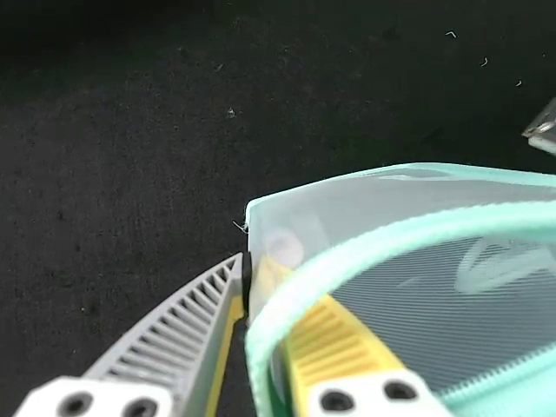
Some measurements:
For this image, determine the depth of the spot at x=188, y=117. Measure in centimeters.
27.2
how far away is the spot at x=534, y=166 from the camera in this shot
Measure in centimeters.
25.1
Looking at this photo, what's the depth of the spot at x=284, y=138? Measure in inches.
10.4
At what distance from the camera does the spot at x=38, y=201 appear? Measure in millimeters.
268
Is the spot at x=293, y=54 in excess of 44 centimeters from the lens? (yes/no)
No.
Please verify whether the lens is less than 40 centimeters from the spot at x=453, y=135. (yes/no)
Yes.
